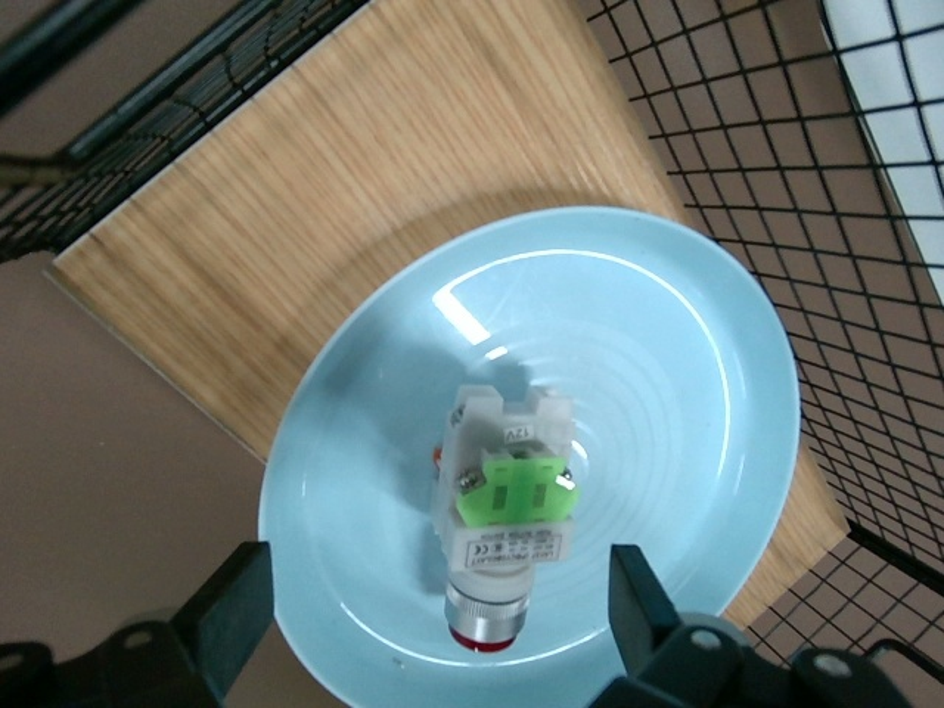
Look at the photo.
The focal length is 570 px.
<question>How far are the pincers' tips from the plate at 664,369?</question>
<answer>10.1 cm</answer>
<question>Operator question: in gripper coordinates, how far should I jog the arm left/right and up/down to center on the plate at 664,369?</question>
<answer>7.5 cm right and 5.6 cm up</answer>
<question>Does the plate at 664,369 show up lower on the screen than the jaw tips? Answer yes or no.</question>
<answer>no</answer>
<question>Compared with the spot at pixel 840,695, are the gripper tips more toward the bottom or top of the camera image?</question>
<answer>top</answer>
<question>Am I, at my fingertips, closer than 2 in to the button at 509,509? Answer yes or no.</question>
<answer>yes</answer>
